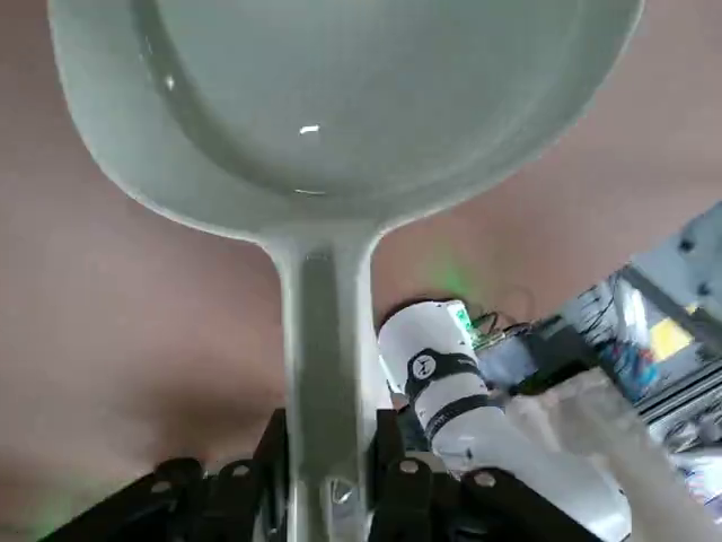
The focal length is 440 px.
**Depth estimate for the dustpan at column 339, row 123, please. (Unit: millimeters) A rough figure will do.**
188 mm.

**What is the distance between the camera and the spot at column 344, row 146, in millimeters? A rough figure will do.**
187 mm.

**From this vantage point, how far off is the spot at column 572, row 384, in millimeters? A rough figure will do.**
1376 mm.

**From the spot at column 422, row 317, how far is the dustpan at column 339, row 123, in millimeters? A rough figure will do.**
549 mm.

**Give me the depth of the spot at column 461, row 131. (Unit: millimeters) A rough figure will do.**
178 mm.

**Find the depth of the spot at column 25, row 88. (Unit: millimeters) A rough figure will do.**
407 mm.

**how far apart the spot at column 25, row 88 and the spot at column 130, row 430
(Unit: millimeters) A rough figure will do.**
555 mm.

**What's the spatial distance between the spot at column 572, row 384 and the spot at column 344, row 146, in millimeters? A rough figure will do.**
1426 mm.

